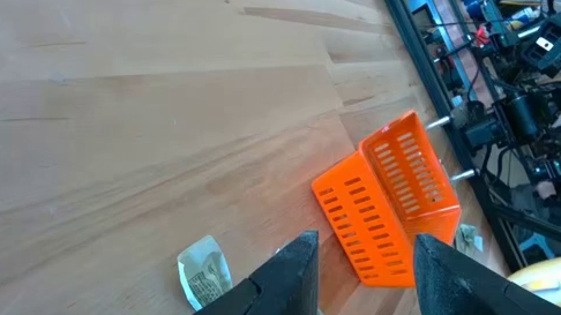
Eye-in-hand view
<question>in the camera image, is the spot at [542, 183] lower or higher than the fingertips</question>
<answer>higher</answer>
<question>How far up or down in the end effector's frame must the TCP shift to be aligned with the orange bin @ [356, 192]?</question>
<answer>32mm down</answer>
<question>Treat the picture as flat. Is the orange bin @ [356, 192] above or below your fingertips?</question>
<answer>above</answer>
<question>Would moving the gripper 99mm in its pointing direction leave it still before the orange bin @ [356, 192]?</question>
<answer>yes</answer>
